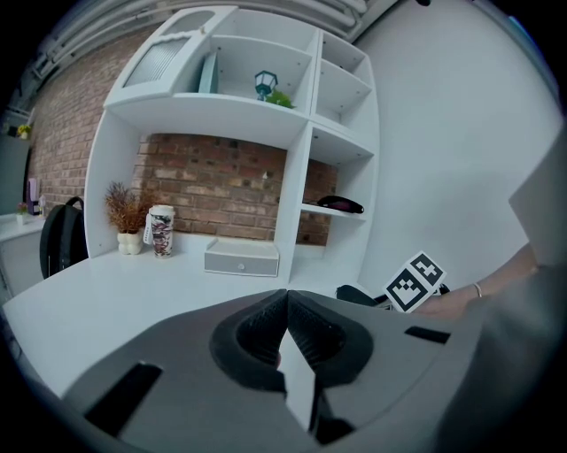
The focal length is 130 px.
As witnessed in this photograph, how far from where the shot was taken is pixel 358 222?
0.46 meters

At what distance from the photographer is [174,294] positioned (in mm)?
250

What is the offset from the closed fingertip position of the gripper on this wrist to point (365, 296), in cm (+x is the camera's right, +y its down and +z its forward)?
(18.3, 11.9, 15.9)

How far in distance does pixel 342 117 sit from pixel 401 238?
0.68 meters

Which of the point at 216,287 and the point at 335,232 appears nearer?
the point at 216,287

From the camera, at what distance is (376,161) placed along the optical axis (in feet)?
1.32

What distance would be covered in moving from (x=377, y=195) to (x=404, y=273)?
55.2cm

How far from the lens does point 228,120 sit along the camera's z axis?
35.7 centimetres

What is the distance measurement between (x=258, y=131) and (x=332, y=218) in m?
0.49

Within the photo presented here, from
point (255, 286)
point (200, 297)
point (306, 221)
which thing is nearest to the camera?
point (200, 297)

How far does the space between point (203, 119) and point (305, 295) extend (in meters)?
0.56

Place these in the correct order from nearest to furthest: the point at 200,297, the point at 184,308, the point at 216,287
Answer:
the point at 184,308 < the point at 200,297 < the point at 216,287

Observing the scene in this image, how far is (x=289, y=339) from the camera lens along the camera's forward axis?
21.1 centimetres

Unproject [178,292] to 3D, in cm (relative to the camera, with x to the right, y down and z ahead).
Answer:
(-26.7, 17.0, 26.1)

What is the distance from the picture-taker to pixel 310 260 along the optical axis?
0.60 m

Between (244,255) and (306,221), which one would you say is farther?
(306,221)

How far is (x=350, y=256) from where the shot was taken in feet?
1.58

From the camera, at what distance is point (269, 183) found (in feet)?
2.06

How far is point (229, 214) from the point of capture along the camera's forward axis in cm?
59.6

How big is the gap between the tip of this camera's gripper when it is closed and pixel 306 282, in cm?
33.7

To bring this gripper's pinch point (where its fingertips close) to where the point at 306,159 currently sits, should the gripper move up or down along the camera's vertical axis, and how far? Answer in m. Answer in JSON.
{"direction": "up", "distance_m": 0.231}

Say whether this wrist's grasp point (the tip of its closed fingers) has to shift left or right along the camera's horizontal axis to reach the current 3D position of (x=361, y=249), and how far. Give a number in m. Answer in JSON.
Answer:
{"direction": "right", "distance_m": 0.265}

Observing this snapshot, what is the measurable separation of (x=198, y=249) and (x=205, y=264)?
16.3cm

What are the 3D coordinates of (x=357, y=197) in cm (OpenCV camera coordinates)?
(28.2, -10.6, 48.0)

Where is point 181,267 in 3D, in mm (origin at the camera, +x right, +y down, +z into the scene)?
(-344, 143, 366)

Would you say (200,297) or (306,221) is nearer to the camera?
(200,297)

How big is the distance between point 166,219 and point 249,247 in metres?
0.32
